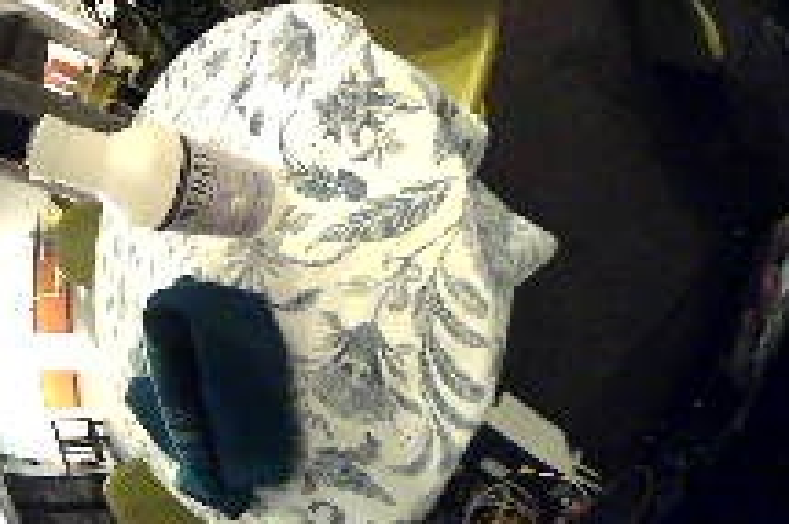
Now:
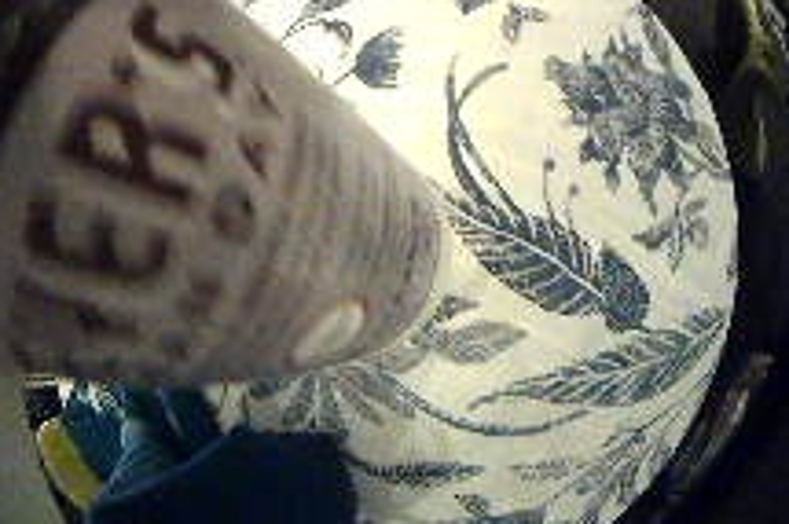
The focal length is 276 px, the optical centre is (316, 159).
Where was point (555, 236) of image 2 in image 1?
[318, 170]
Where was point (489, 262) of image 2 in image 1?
[297, 188]
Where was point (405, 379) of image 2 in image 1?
[279, 249]
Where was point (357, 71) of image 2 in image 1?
[250, 130]
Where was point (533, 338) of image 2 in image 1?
[319, 214]
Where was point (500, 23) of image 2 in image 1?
[297, 90]
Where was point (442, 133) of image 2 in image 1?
[277, 146]
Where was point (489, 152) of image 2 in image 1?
[292, 147]
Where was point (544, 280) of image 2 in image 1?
[316, 189]
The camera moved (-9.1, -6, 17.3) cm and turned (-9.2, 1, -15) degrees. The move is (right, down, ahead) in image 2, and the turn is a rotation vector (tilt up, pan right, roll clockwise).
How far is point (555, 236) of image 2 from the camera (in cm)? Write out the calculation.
Same point in image 1: (318, 170)
Lens distortion: too large to triangulate
Depth: about 8.2 cm
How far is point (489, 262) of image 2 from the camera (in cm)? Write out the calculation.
Same point in image 1: (297, 188)
Lens distortion: too large to triangulate
Depth: about 9.2 cm
